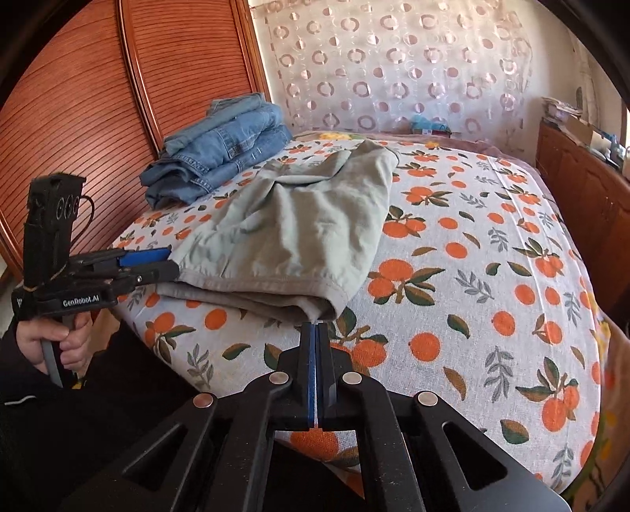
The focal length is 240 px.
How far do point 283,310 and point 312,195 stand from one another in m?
0.123

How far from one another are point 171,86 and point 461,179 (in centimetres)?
107.5

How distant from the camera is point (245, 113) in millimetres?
372

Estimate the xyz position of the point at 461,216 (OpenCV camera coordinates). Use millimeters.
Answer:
(159, -57, 224)

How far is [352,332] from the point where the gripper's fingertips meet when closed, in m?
0.038

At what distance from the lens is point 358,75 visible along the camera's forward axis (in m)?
1.519

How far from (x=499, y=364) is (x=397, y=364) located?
72 mm

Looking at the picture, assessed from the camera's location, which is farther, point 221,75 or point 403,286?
point 221,75

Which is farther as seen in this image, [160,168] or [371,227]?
[160,168]

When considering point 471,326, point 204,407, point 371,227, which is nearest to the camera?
point 204,407

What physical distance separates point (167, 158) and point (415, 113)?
198.6cm

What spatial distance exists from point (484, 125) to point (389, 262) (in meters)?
2.085

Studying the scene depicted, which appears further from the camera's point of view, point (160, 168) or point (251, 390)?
point (160, 168)

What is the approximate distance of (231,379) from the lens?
5.70 inches

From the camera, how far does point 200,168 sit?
0.329m

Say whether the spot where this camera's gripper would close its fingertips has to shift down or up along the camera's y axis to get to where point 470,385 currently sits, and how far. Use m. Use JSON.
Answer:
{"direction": "down", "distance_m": 0.034}

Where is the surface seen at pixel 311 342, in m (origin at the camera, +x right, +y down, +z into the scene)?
(-0.001, 0.031, 0.100)

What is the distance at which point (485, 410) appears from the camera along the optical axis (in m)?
0.098

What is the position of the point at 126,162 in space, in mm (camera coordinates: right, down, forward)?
(-692, -394, 642)

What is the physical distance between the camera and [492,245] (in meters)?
0.186

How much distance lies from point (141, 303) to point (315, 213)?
0.204 metres

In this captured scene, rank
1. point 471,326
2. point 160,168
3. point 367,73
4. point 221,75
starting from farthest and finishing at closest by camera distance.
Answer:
point 367,73, point 221,75, point 160,168, point 471,326

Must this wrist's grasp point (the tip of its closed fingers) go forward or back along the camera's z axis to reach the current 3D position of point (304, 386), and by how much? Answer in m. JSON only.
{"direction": "back", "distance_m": 0.054}

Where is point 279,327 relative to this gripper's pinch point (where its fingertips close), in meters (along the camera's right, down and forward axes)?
(-0.026, 0.006, 0.040)

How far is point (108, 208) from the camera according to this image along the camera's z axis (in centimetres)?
62.3

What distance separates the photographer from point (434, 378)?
4.84 inches

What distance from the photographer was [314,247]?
7.20 inches
